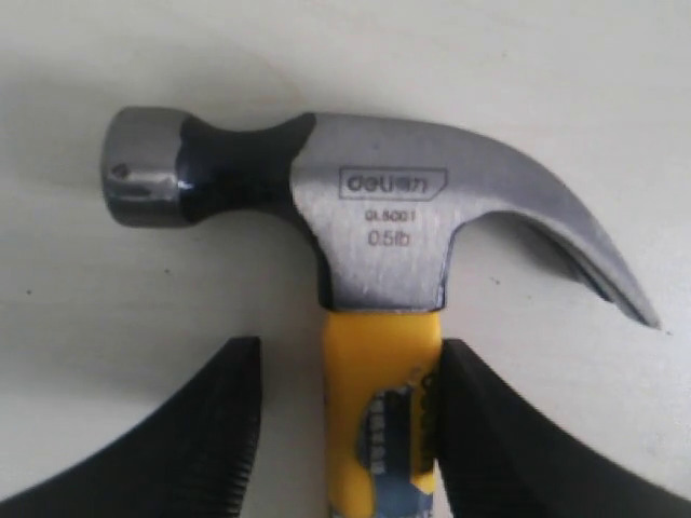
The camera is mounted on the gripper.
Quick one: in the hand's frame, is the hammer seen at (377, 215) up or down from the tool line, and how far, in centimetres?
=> up: 4.1 cm
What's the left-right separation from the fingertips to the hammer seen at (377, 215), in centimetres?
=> right: 0.4 cm
